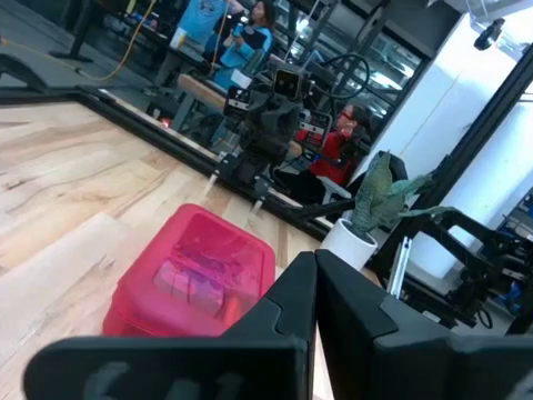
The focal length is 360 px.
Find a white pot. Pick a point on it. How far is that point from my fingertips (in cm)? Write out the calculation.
Where the fingertips would meet: at (312, 267), depth ≈ 11.0 cm
White pot: at (343, 243), depth ≈ 70.5 cm
Ahead = object depth - fingertip depth = 70.5 - 11.0 = 59.5 cm
Right of the fingertips ≈ 11.7 cm
Down from the fingertips ≈ 5.9 cm
Straight-line distance = √(ahead² + right² + down²) = √(59.5² + 11.7² + 5.9²) = 60.9 cm
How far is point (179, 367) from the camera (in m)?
0.04
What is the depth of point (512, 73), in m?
0.72
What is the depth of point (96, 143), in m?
0.60
